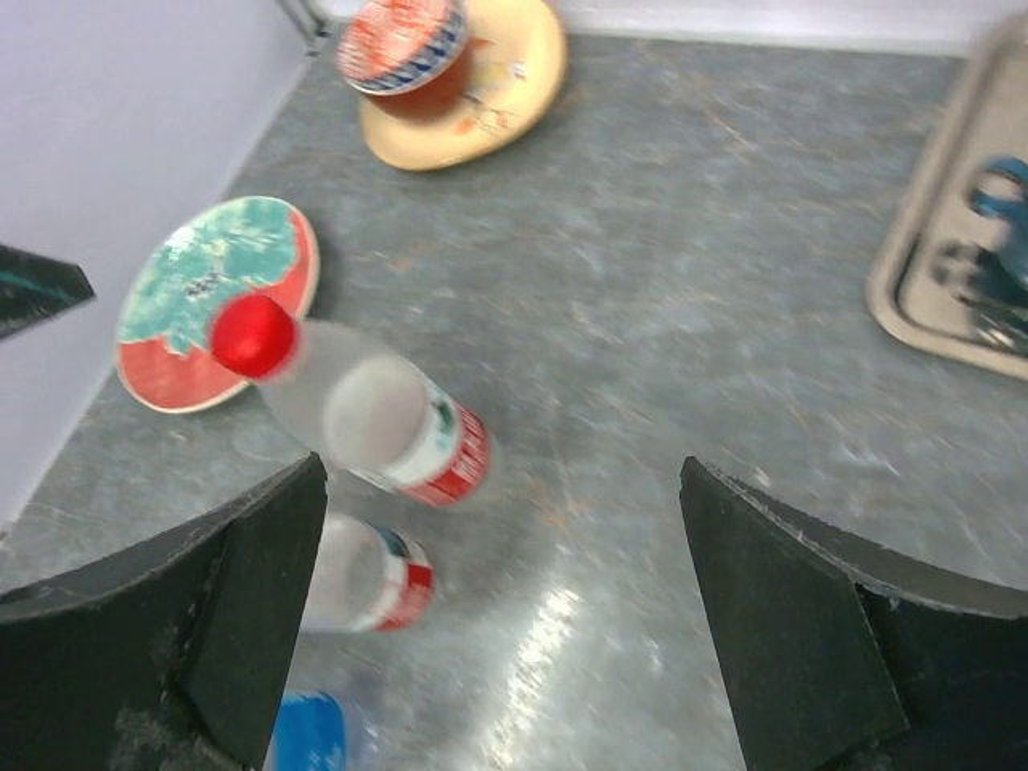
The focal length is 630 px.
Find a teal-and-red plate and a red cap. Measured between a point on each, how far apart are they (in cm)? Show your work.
Teal-and-red plate: at (248, 244), depth ≈ 59.1 cm
Red cap: at (251, 328), depth ≈ 23.6 cm
Offset across the image ≈ 18.8 cm
Depth offset = 59.1 − 23.6 = 35.5 cm
Total distance = √(offset across the image² + depth offset²) = √(18.8² + 35.5²) = 40.2 cm
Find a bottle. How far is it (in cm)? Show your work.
Pixel: (373, 579)
Edges: (361, 630), (385, 528)
Size in pixels = √((385 − 361)² + (630 − 528)²) = 105 px
Real size ≈ 5.6 cm
Depth = focal length × real size ÷ size in pixels = 630 × 5.6 ÷ 105 = 33.6 cm
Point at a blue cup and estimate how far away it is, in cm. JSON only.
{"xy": [1012, 209], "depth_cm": 34.1}
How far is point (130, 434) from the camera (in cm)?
56.8
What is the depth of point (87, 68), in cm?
58.1
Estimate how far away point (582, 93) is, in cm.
53.7
